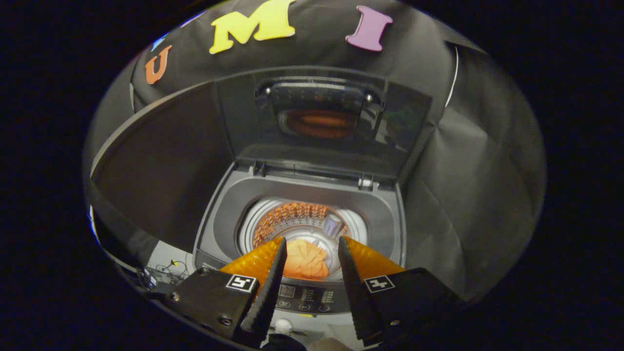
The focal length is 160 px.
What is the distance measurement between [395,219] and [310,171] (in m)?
0.199

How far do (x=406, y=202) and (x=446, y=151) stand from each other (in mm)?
332

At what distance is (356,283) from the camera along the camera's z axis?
2.66 inches

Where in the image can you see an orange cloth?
(304, 259)

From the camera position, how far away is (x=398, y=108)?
0.673 ft

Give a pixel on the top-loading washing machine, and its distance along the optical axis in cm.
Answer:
[380, 215], 28.4 cm

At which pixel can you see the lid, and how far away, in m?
(321, 122), 0.243 m

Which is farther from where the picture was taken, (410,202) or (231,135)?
(410,202)

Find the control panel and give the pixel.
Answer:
(304, 295)

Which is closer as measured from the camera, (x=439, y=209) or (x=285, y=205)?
(x=285, y=205)

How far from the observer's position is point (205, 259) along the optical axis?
0.577ft

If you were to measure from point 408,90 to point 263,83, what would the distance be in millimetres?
227

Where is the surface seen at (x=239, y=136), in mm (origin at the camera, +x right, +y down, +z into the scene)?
(-153, -93, 277)

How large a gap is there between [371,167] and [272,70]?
10.54 inches

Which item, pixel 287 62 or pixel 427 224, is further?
pixel 427 224

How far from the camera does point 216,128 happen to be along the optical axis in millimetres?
307

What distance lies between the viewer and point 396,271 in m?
0.073

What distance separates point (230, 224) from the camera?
273mm

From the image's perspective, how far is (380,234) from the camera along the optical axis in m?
0.261

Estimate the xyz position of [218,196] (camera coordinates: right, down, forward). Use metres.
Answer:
(-0.201, 0.045, 0.275)

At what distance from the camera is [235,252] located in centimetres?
23.4
